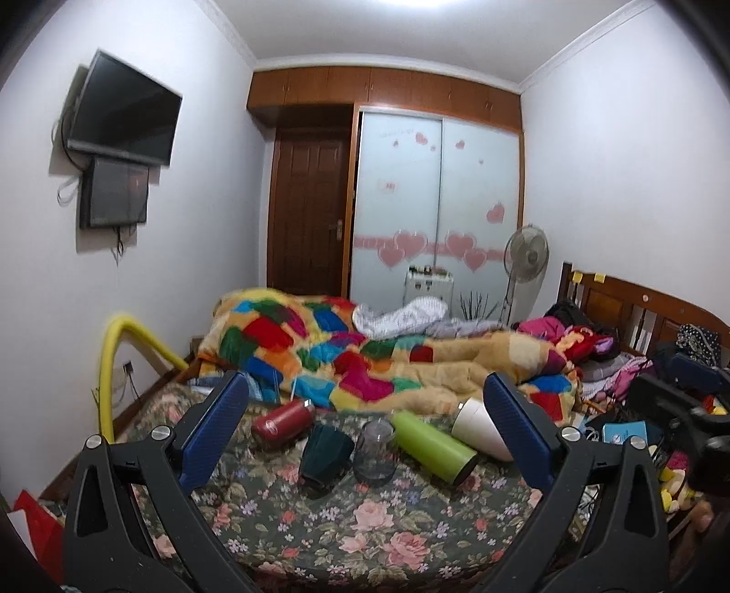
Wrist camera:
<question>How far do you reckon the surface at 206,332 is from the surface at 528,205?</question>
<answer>The distance is about 2894 mm.</answer>
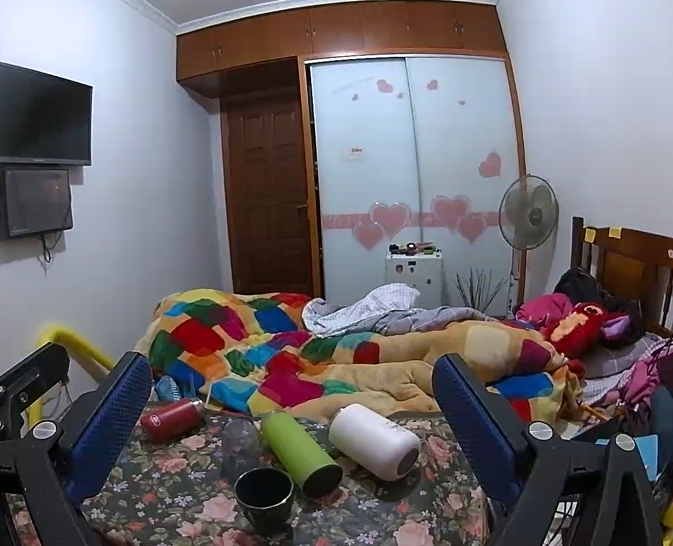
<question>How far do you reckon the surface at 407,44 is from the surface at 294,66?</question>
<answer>The distance is about 884 mm.</answer>
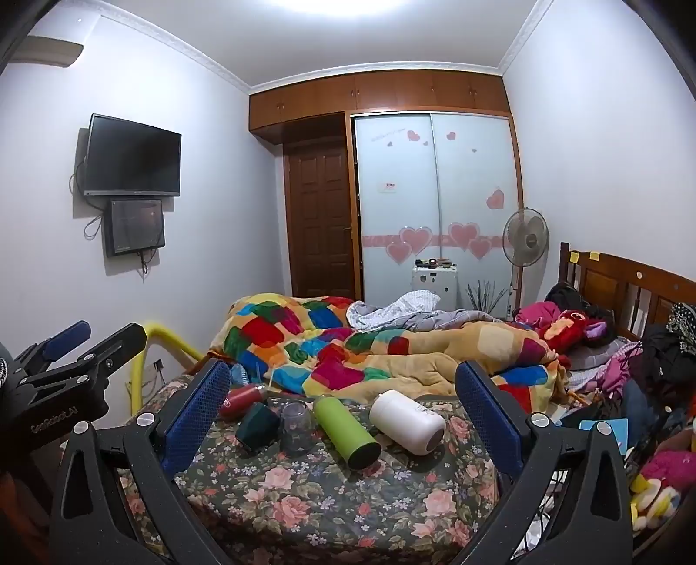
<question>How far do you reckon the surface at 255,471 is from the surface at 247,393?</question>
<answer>The distance is about 201 mm.</answer>
